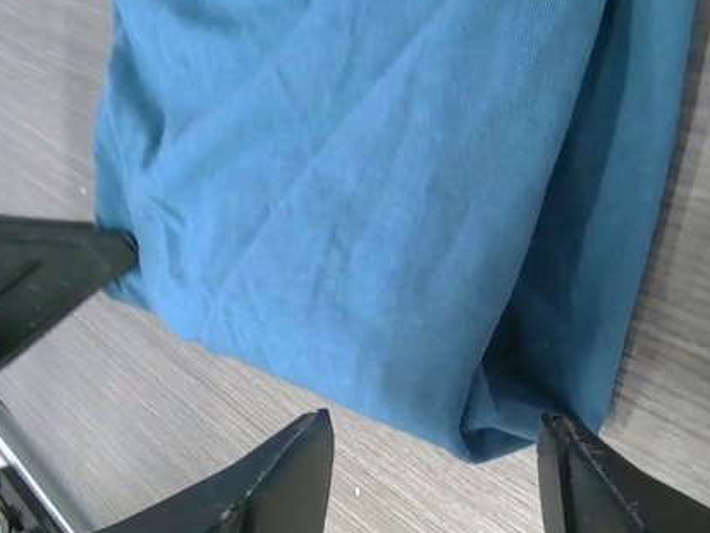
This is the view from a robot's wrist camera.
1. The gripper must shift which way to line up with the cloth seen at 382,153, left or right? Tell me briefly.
Measured against the claw, the cloth seen at 382,153 lies left.
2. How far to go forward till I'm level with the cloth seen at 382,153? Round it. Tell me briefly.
The approach-axis offset between the TCP and the cloth seen at 382,153 is 6 centimetres.
